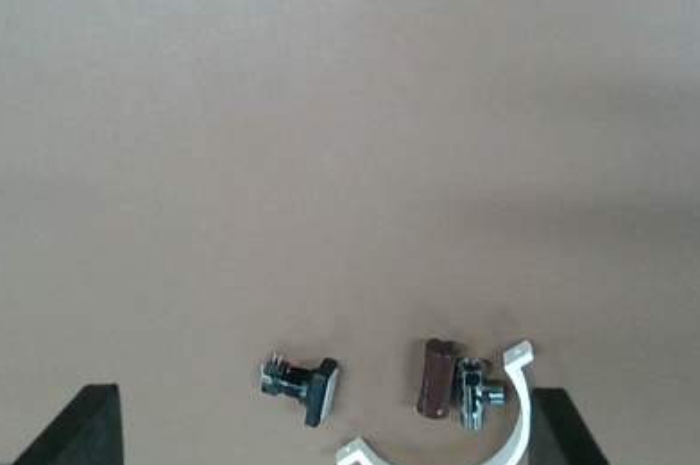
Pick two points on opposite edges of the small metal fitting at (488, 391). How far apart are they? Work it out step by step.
Actual span ≈ 3.8 cm
Endpoints: (460, 394), (505, 390)
Span in the image = sqrt((505 - 460)^2 + (394 - 390)^2) = 45 px
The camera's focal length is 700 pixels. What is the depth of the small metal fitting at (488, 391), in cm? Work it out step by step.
Depth = focal length * actual span / span in the image = 700 * 3.8 / 45 = 59.1 cm
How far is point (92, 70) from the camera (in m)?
0.576
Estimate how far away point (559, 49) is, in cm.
54.5
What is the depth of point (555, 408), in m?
0.140
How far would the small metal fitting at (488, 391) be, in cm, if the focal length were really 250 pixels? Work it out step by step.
Depth = focal length * actual span / span in the image = 250 * 3.8 / 45 = 21.1 cm
